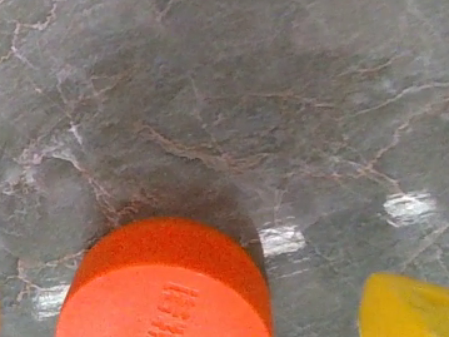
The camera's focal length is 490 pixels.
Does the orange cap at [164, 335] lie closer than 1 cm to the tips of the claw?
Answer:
no
